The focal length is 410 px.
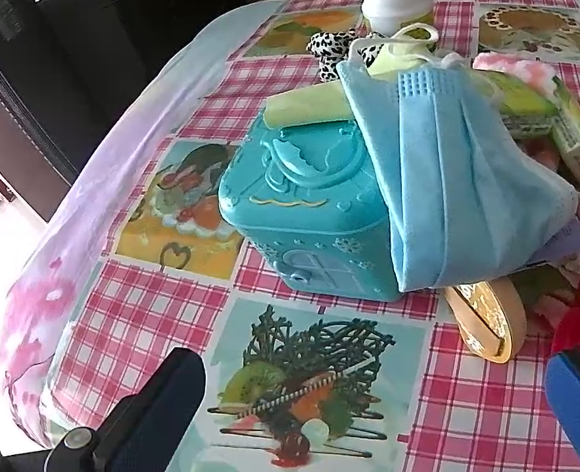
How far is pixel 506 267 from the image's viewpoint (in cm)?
12.4

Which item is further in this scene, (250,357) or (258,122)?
(250,357)

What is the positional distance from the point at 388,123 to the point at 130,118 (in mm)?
374

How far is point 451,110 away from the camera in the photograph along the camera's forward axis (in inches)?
4.90

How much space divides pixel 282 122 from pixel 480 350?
13.0 cm

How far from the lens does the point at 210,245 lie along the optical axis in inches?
10.49

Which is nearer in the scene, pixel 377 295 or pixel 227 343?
pixel 377 295

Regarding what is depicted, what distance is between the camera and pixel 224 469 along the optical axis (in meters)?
0.17

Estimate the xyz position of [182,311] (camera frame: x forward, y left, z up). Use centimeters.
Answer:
(24.6, 6.9, -4.6)

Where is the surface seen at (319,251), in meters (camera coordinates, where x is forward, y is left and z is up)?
(0.163, -0.012, -0.006)

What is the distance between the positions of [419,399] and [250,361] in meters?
0.09

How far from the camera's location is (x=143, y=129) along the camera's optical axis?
389 mm

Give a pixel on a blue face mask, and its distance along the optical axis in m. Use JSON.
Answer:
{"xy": [452, 173], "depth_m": 0.121}

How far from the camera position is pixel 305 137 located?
16.4 cm

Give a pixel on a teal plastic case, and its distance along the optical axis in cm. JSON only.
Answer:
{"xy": [295, 212], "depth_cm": 14.9}

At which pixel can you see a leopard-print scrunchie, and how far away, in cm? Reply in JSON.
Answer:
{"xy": [331, 48], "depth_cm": 29.6}

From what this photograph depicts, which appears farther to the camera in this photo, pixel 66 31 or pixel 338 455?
pixel 66 31

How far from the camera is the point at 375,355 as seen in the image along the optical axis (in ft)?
0.62

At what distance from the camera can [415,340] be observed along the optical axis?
0.18 m

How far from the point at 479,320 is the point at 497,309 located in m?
0.01
